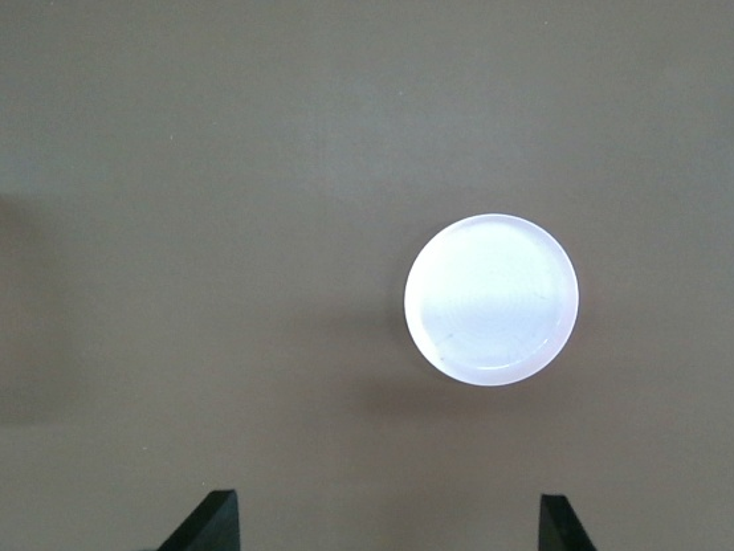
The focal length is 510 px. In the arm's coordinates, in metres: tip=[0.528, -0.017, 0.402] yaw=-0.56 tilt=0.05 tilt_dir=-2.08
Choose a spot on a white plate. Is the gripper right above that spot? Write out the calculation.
White plate: pixel (493, 302)
Spot straight below the gripper: (412, 314)
Error right in the picture ≈ 0.087 m
Error up in the picture ≈ 0.011 m
Picture right, in the arm's axes = (cos(yaw), sin(yaw)) = (cos(-0.56), sin(-0.56)) = (0.847, -0.531)
Picture up, in the arm's axes = (-sin(yaw), cos(yaw)) = (0.531, 0.847)
Move = error right × picture right + error up × picture up = 0.087 × (0.847, -0.531) + 0.011 × (0.531, 0.847) = (0.080, -0.037) m
Goal = tip + move = (0.528, -0.017) + (0.080, -0.037) = (0.608, -0.054) m
Length of the move = √(0.080² + (-0.037)²) = 0.088 m
Lined up (within 0.02 m)? 0.088 ≥ 0.02, so no
